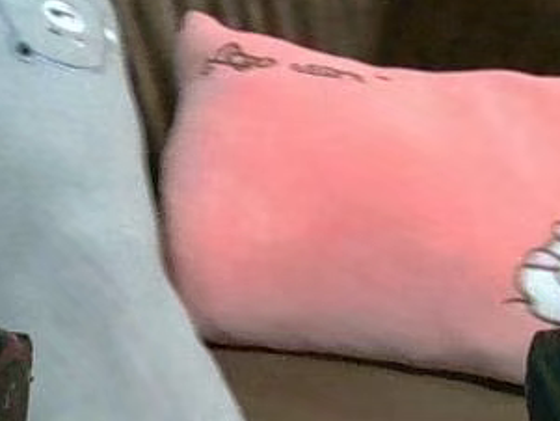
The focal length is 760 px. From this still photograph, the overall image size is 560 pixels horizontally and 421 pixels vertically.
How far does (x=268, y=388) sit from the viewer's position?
524 mm

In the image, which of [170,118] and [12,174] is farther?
[170,118]

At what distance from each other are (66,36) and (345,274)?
0.23 metres

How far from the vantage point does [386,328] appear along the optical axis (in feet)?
1.70

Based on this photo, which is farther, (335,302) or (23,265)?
(335,302)

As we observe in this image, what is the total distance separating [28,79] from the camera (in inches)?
15.37

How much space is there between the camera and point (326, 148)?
54.6 cm

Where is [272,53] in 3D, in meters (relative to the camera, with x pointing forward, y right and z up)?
(0.598, -0.007, 0.119)

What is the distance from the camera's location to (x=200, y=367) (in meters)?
0.41

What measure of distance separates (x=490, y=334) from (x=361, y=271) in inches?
3.69

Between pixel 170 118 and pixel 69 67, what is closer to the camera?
pixel 69 67

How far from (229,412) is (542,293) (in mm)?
226

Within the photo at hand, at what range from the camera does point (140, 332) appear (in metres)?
0.37

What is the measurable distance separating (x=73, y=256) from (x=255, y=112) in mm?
239

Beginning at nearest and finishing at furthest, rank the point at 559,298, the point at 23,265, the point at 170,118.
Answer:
1. the point at 23,265
2. the point at 559,298
3. the point at 170,118

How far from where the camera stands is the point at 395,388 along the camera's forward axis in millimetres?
538

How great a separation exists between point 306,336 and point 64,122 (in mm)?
232

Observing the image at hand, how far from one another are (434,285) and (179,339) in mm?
194

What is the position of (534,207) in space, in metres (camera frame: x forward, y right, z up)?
(0.527, 0.170, 0.001)

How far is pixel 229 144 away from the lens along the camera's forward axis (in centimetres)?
56.0

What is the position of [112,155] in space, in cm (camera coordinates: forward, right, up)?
(41.0, -9.1, 2.9)

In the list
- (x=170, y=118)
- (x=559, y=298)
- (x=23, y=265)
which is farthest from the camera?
(x=170, y=118)

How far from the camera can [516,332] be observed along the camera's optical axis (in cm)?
50.3
